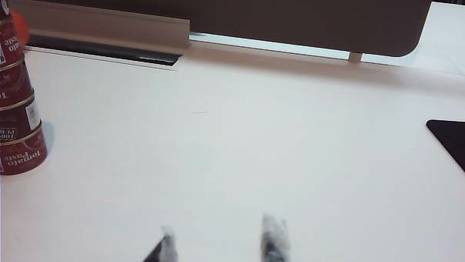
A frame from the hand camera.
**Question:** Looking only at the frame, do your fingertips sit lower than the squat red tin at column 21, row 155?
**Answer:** yes

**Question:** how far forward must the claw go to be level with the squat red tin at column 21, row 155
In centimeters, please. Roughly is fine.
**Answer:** 19 cm

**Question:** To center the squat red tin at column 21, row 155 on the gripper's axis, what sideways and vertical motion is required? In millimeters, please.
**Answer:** left by 213 mm / down by 134 mm

